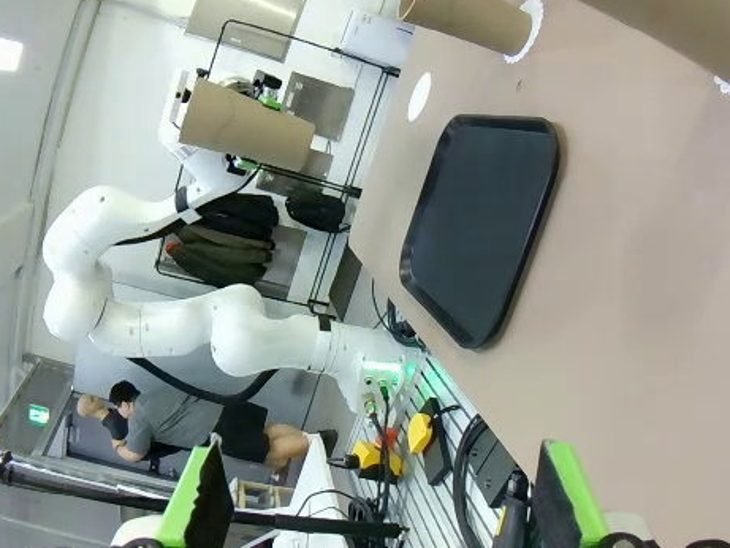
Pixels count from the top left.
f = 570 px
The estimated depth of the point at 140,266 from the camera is 423 centimetres.
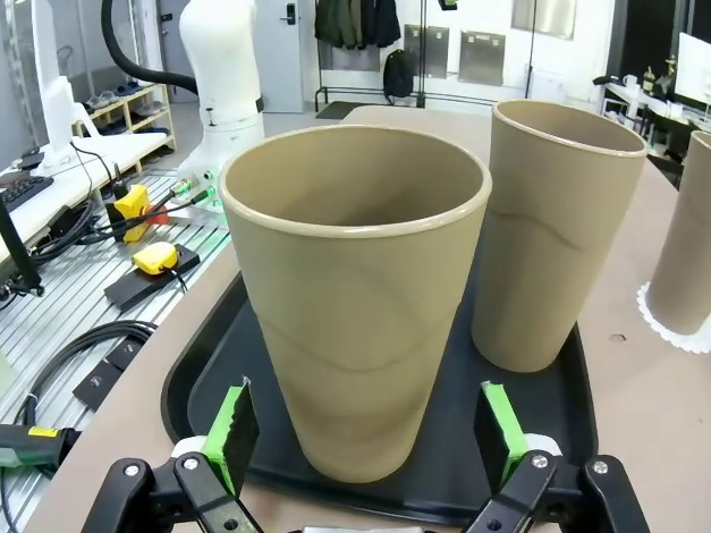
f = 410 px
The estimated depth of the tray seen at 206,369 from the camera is 26 centimetres.
